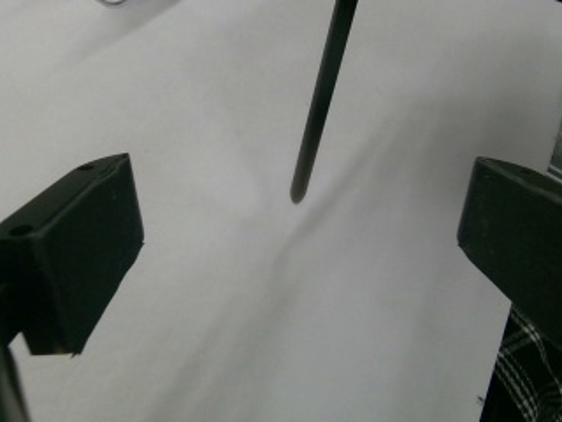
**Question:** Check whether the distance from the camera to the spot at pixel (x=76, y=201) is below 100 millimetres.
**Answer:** yes

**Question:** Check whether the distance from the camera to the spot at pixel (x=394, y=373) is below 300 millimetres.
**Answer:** yes

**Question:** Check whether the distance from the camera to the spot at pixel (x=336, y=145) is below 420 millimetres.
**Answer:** yes

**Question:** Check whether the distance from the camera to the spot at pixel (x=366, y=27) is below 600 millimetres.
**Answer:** yes

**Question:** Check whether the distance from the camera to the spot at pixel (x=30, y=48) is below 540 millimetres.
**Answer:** yes

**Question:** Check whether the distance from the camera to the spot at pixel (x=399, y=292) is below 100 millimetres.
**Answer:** no

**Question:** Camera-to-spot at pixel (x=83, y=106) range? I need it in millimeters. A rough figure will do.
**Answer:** approx. 214 millimetres

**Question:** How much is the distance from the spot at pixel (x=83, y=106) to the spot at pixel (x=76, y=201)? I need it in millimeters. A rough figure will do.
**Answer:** approx. 169 millimetres

